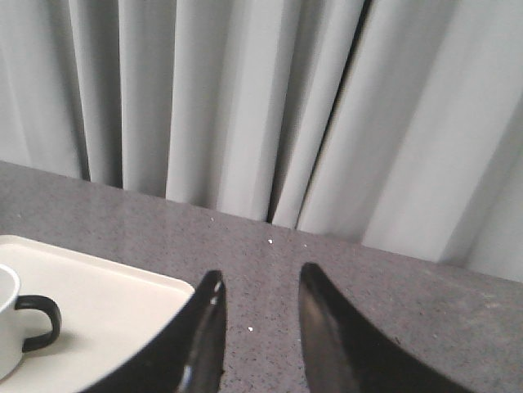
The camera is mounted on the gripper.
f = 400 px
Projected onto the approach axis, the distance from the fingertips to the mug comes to 8.0 inches.
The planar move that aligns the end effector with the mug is 9.2 inches left and 7.9 inches down.
